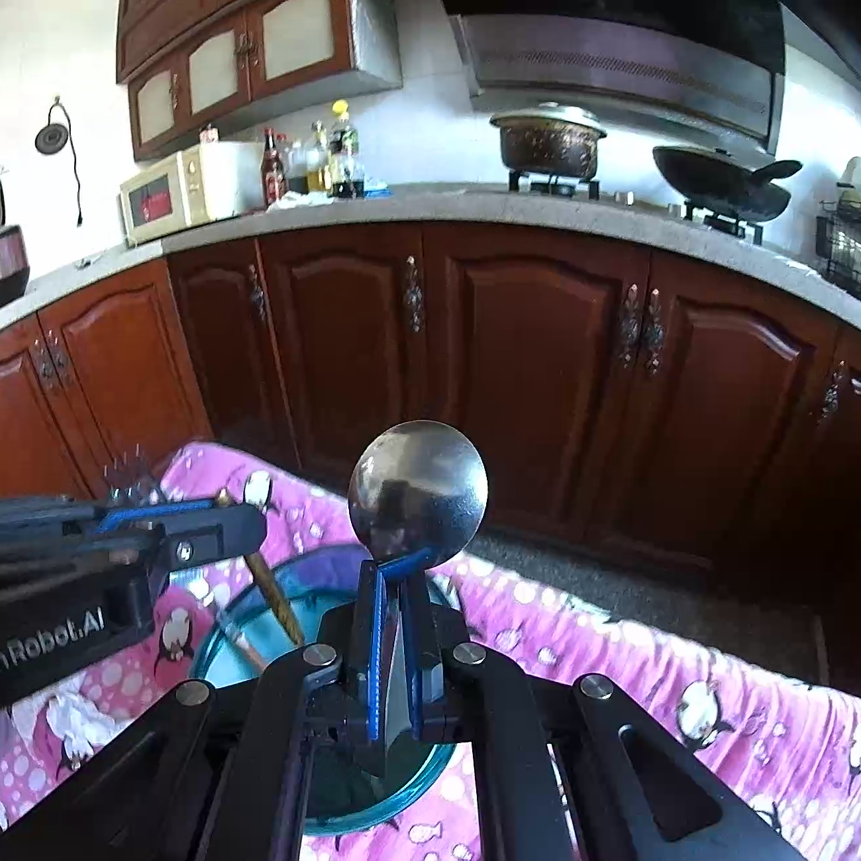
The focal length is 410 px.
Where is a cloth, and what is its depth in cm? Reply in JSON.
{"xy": [644, 663], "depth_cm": 19.1}
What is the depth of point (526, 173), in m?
0.69
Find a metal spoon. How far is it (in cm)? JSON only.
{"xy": [418, 494], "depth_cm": 10.6}
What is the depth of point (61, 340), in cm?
75.7
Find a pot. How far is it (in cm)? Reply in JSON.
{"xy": [548, 142], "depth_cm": 54.6}
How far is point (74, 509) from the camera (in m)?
0.11
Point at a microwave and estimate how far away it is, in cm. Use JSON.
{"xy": [167, 195], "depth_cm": 100.4}
